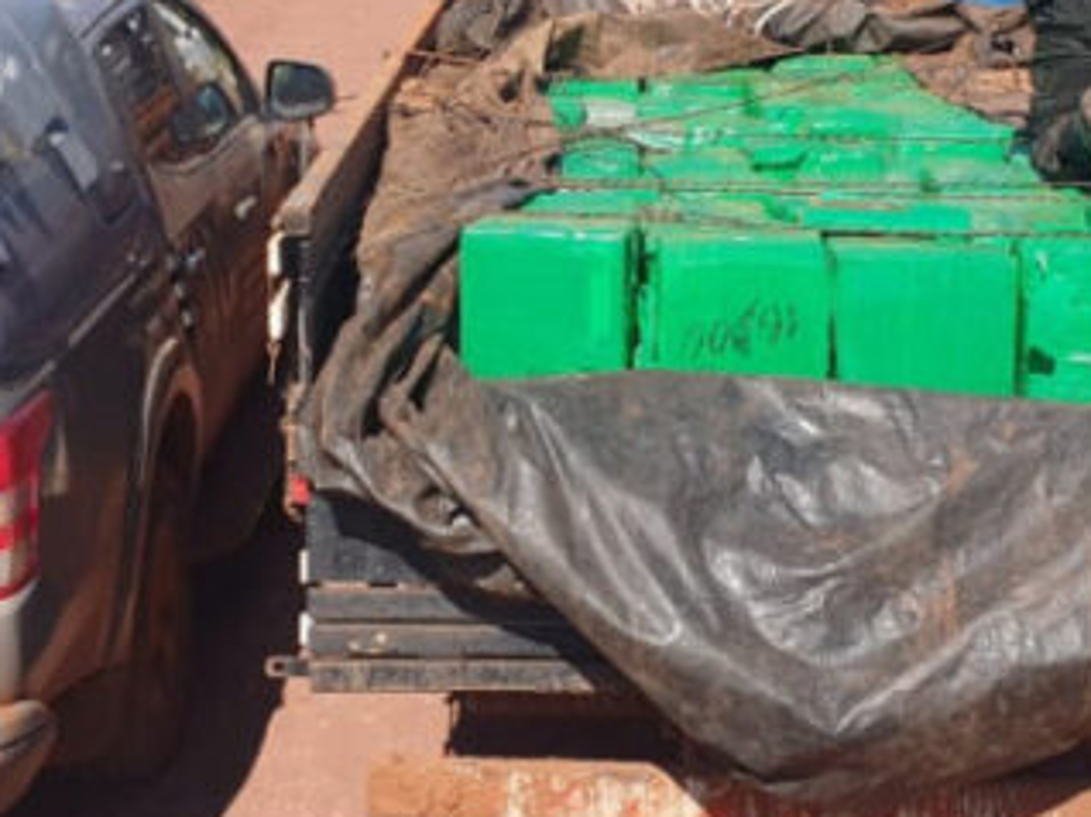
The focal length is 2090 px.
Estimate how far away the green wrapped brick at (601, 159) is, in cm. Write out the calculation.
Endpoints: (559, 166), (644, 167)
Physical size ≈ 20.6 cm
Size in pixels = sqrt((644 - 559)^2 + (167 - 166)^2) = 85 px
Depth = focal length * physical size / size in pixels = 2090 * 20.6 / 85 = 506.5 cm
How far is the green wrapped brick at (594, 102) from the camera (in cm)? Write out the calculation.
Endpoints: (546, 97), (642, 98)
Physical size ≈ 26.4 cm
Size in pixels = sqrt((642 - 546)^2 + (98 - 97)^2) = 96 px
Depth = focal length * physical size / size in pixels = 2090 * 26.4 / 96 = 574.8 cm
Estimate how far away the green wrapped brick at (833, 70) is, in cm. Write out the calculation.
Endpoints: (770, 68), (879, 68)
Physical size ≈ 35.3 cm
Size in pixels = 879 - 770 = 109 px
Depth = focal length * physical size / size in pixels = 2090 * 35.3 / 109 = 676.9 cm
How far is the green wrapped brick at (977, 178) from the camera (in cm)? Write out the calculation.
Endpoints: (922, 186), (1041, 179)
Physical size ≈ 27.6 cm
Size in pixels = sqrt((1041 - 922)^2 + (186 - 179)^2) = 119 px
Depth = focal length * physical size / size in pixels = 2090 * 27.6 / 119 = 484.7 cm
